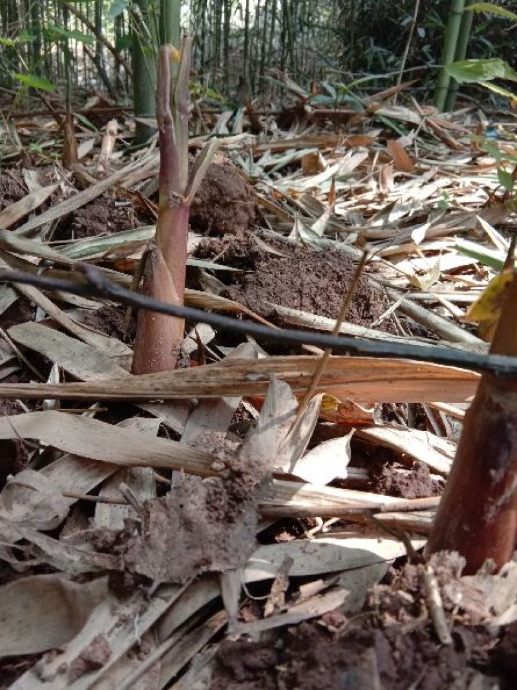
Prompt: is the spot at pixel (207, 539) more distant from the lens than the dark brown dirt clump @ (295, 281)
Format: JSON
Response: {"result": false}

Prompt: Depth difference? the spot at pixel (15, 342) vs. the twig @ (435, 604). Measure in millimeters. Format: JSON
Response: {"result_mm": 159}

Prompt: Please tell me the depth of the dried bamboo leaf @ (324, 555) as seen from the camera. Measure in millimeters. Format: JSON
Response: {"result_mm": 347}

Prompt: How much distance separates the camera from the spot at pixel (120, 550) (millimeters)? Format: JSON
Response: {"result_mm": 334}

